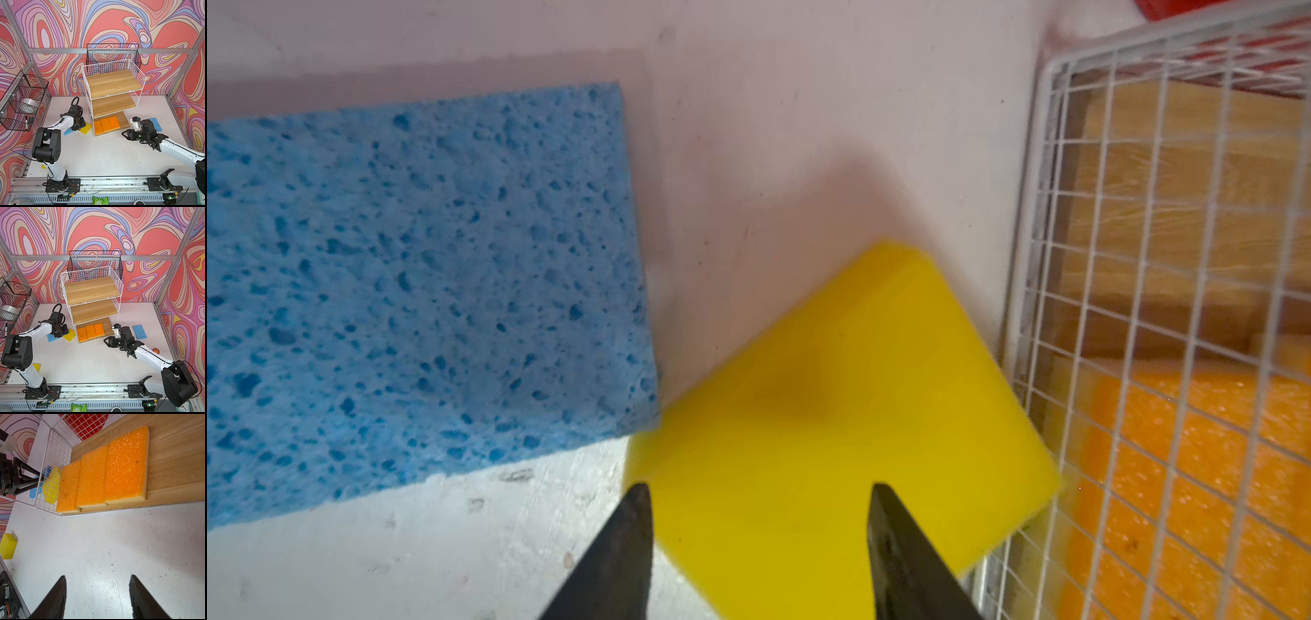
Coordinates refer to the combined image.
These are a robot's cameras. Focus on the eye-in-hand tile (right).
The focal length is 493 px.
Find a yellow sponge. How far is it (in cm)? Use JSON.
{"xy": [843, 414], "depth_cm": 11.2}
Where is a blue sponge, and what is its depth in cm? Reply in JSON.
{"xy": [340, 308], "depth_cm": 10.1}
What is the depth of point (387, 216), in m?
0.101
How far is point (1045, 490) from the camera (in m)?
0.122
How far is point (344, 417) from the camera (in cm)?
10.5
